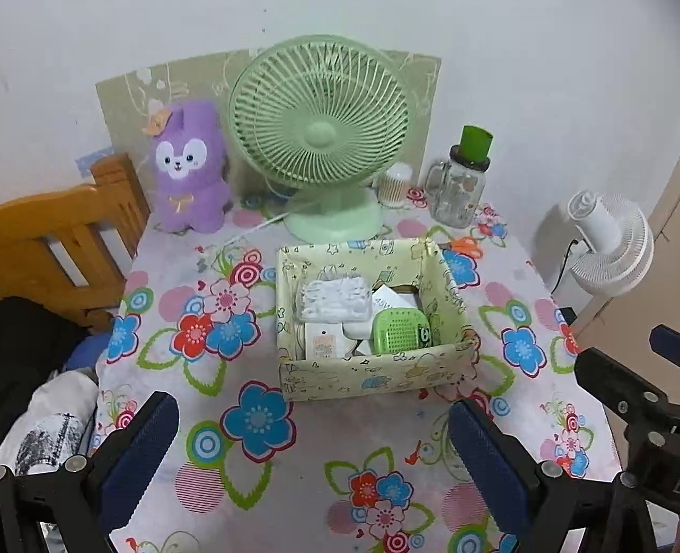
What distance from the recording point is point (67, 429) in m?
0.377

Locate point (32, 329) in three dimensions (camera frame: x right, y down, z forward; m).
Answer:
(-0.778, 0.116, 0.541)

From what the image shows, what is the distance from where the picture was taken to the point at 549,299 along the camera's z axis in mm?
488

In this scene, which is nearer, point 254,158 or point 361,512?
point 361,512

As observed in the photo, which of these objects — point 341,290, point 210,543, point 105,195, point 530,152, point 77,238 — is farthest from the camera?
point 530,152

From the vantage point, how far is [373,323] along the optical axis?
357mm

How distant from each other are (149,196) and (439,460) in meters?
0.665

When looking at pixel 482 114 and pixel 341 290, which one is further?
pixel 482 114

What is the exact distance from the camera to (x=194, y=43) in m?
0.379

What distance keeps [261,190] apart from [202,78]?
25.4cm

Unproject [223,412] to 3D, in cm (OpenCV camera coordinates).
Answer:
(-13.1, 15.5, 33.2)

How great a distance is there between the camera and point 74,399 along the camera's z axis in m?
0.434

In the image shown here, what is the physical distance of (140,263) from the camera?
0.477m

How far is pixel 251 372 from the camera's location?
1.213 feet

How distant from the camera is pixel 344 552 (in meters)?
0.239

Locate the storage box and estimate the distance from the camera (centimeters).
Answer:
(364, 324), 36.9 centimeters

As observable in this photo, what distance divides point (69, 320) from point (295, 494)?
2.770 ft

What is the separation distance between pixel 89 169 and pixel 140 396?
0.411m
